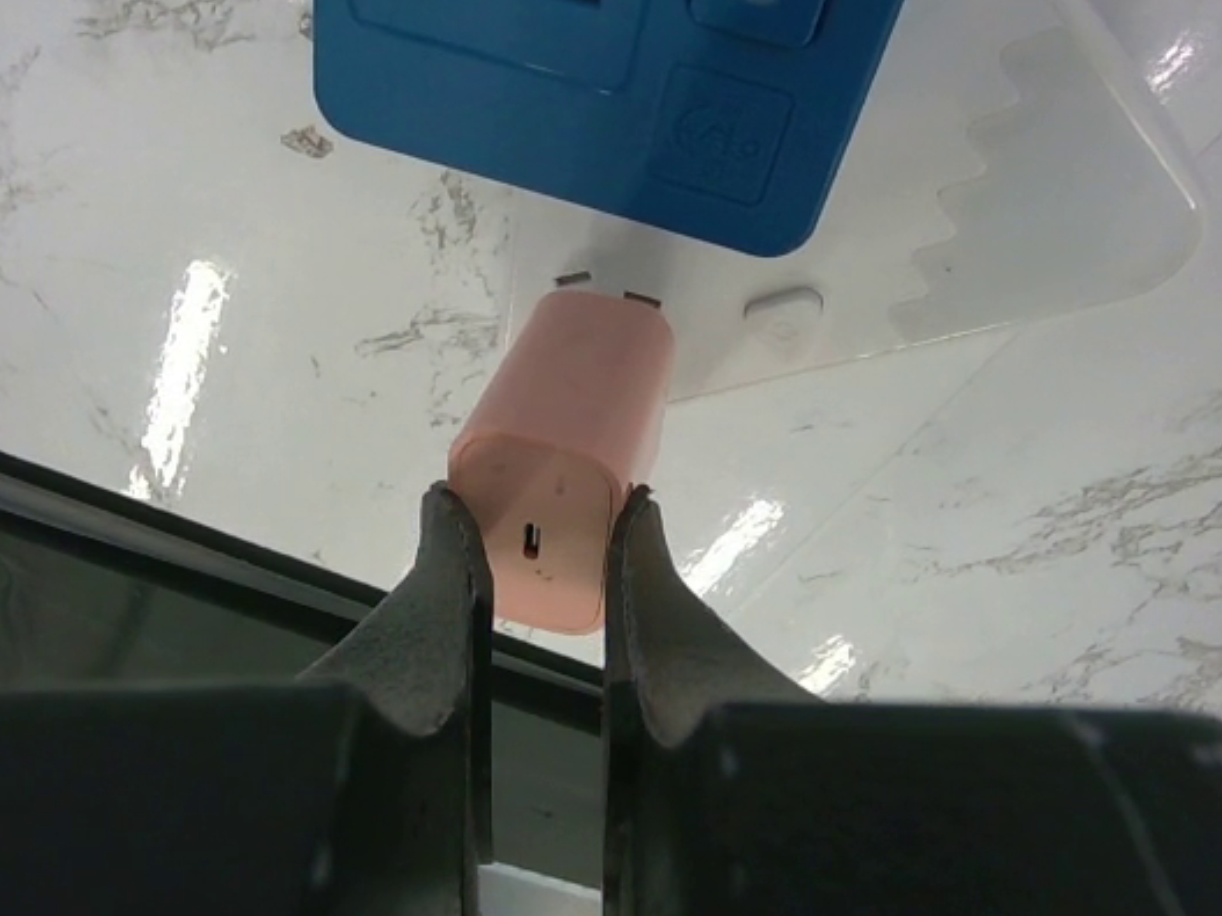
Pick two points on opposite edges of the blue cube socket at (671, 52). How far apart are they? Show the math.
Actual size ≈ 5.9 cm
Opposite edges: (316, 52), (882, 52)
Size in pixels = 882 − 316 = 566 px
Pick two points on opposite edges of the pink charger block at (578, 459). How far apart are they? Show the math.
Actual size ≈ 2.7 cm
Opposite edges: (466, 424), (641, 480)
Size in pixels = √((641 − 466)² + (480 − 424)²) = 184 px
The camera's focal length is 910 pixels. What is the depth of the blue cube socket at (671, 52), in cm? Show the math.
Distance from the camera = focal length × actual size ÷ size in pixels = 910 × 5.9 ÷ 566 = 9.5 cm
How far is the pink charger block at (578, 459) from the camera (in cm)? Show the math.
Distance from the camera = focal length × actual size ÷ size in pixels = 910 × 2.7 ÷ 184 = 13.4 cm
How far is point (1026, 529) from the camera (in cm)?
25.9
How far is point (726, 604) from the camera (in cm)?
29.0
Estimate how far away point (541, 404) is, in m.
0.136
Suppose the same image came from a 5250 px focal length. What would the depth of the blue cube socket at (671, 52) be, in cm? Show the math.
Distance from the camera = focal length × actual size ÷ size in pixels = 5250 × 5.9 ÷ 566 = 54.7 cm
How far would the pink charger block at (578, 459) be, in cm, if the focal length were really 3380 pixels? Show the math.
Distance from the camera = focal length × actual size ÷ size in pixels = 3380 × 2.7 ÷ 184 = 49.6 cm
